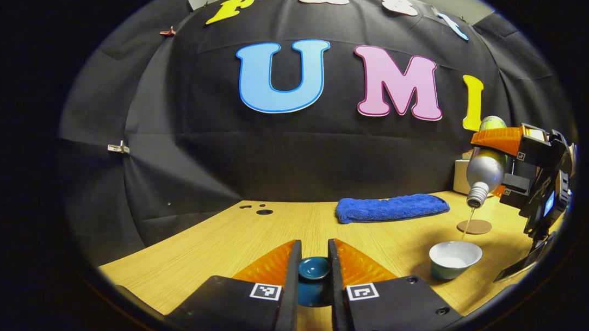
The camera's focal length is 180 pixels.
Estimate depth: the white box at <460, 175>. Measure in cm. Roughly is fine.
It's about 49 centimeters away.
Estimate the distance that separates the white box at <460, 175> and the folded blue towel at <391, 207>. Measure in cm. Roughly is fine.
The distance is about 44 centimeters.
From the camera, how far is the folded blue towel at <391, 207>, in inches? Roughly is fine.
About 17 inches.
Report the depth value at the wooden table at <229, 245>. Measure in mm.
Estimated at 294 millimeters.
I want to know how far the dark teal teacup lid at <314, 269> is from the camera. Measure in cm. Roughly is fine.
I'd say 10 centimeters.
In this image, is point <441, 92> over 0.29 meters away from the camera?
Yes
